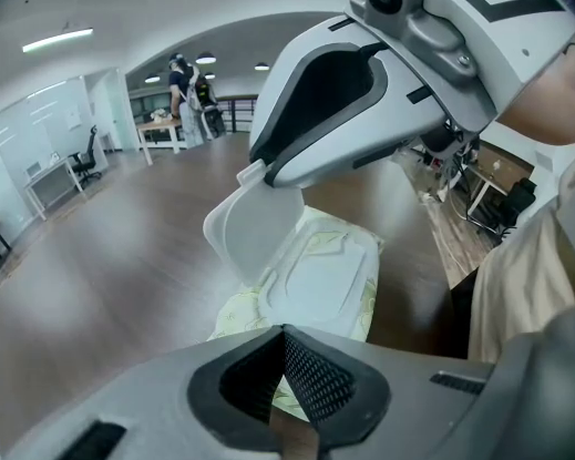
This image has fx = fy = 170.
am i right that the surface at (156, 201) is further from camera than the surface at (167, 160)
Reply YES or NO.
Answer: NO
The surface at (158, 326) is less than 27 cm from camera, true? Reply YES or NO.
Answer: YES
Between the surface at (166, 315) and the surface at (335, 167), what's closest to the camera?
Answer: The surface at (335, 167)
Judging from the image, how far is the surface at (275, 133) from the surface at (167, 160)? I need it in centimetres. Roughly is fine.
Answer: 57 cm
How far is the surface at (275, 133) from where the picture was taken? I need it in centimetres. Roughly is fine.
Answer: 10 cm
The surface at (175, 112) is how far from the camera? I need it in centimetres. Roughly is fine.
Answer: 165 cm
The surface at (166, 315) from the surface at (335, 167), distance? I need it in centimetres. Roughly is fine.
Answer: 20 cm
